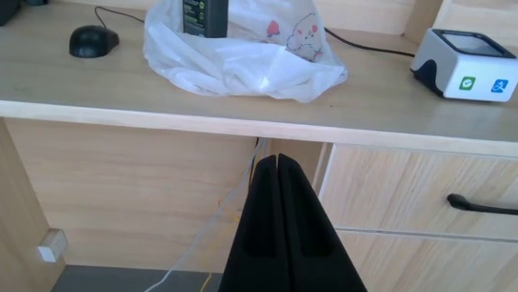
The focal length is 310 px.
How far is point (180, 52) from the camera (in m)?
0.362
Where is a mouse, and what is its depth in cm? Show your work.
Location: (93, 41)
Endpoints: (69, 41), (119, 41)
Size in the image = 119 − 69 = 50 px
True size ≈ 7.0 cm
Depth = focal length × true size / size in the image = 310 × 7.0 / 50 = 43.4 cm
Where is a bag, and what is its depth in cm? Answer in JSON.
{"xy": [275, 61], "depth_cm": 28.3}
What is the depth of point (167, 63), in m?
0.383
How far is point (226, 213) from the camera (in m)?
1.055
